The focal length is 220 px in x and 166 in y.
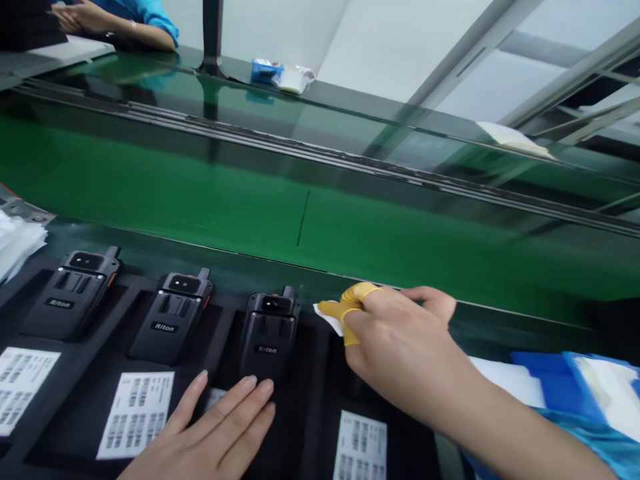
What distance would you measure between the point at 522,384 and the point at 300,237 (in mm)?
387

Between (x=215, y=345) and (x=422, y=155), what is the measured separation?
2420mm

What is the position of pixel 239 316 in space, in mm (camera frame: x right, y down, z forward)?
(-94, 122, 238)

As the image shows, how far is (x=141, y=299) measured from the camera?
19.9cm

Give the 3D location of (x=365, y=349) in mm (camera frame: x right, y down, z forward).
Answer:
(29, 103, 167)

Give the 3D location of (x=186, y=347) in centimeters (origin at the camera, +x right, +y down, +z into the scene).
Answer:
(-13.8, 15.3, 19.4)

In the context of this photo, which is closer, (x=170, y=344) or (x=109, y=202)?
(x=170, y=344)

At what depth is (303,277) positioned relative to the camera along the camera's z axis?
34.2cm

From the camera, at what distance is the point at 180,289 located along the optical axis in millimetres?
201

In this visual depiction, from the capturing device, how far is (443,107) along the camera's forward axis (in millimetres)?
1738

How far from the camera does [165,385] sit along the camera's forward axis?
0.180 metres

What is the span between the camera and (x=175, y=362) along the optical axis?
186 millimetres

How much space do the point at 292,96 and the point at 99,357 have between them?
43.14 inches

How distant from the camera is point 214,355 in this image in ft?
0.661

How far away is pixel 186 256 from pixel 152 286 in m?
0.078

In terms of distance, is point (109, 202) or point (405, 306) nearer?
point (405, 306)

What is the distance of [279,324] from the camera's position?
9.05 inches

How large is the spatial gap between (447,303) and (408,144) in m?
2.492

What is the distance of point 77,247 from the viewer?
214mm

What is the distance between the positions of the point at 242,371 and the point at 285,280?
156 millimetres
